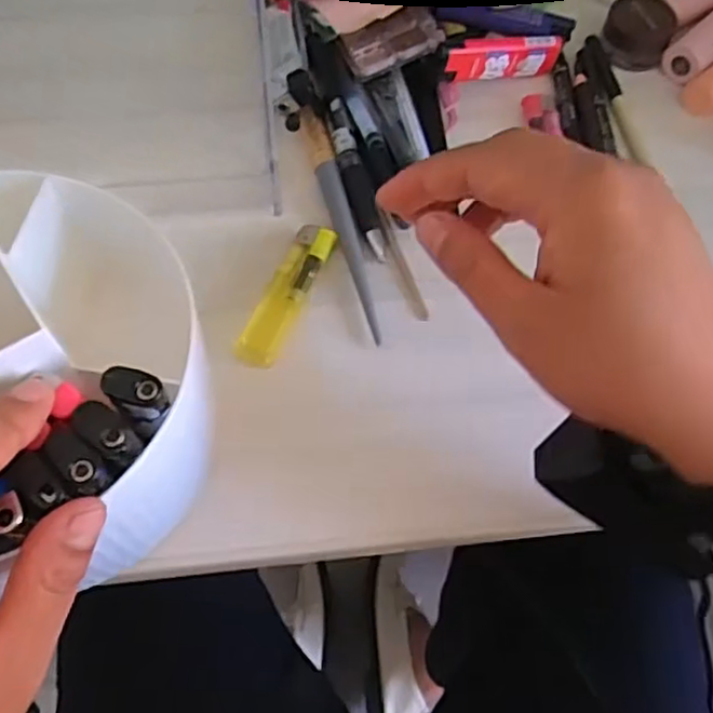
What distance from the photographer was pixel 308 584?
0.976m

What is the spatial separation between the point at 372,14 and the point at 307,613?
777mm

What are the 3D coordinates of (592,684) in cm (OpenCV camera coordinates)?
(15.7, 21.7, 48.0)

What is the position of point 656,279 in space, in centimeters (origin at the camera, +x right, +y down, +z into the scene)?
(8.2, -2.1, 19.7)

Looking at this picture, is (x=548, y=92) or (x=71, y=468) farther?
(x=548, y=92)

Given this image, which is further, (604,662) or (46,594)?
(604,662)

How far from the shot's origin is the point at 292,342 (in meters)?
0.343

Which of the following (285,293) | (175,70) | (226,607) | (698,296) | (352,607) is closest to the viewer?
(698,296)

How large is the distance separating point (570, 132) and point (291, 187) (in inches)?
6.12

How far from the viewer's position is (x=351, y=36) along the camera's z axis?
39.9 cm

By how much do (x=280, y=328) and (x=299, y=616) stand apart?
72.1 centimetres

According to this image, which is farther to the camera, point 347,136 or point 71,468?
point 347,136

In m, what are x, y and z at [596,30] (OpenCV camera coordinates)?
(0.142, -0.192, 0.427)

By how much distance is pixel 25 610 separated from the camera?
19.8cm

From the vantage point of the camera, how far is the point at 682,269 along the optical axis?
200 millimetres

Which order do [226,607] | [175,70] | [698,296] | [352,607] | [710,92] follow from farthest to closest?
[352,607] → [226,607] → [175,70] → [710,92] → [698,296]

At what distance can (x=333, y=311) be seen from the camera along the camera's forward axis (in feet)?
1.134

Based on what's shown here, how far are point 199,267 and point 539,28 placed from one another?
0.789ft

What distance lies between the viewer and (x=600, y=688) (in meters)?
0.475

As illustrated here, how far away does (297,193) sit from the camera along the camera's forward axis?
373 millimetres

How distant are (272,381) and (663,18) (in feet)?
1.001

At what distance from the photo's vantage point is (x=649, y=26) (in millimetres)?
411

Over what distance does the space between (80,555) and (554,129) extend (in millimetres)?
322
